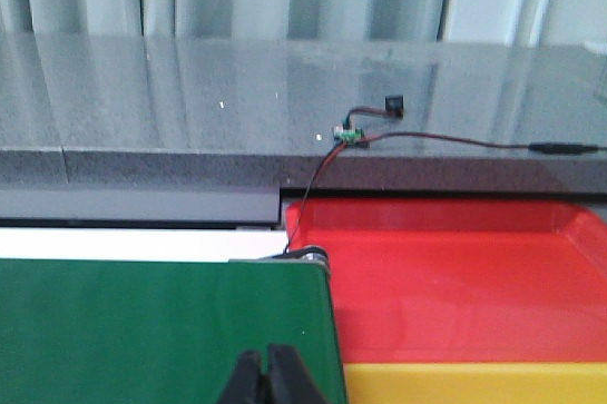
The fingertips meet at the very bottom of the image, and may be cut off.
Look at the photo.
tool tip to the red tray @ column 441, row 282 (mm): 444
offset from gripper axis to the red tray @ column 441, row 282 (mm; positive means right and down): 167, 150
